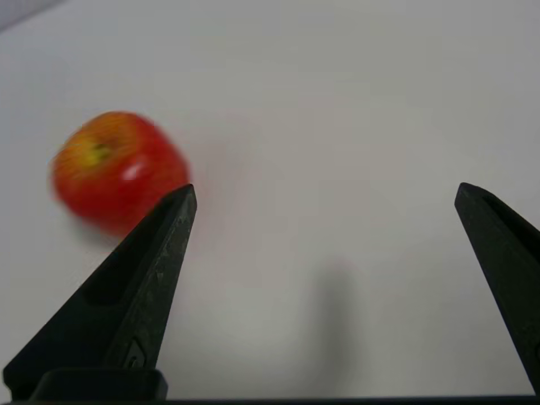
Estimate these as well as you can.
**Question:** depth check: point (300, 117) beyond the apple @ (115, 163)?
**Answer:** yes

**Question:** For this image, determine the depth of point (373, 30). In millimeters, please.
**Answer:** 303 millimeters

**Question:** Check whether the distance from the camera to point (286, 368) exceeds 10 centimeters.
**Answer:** yes

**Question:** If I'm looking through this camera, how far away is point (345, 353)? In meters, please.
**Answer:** 0.224 meters

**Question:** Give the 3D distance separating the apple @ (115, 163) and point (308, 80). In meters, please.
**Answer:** 0.166 meters

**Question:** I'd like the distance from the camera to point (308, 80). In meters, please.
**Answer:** 0.302 meters

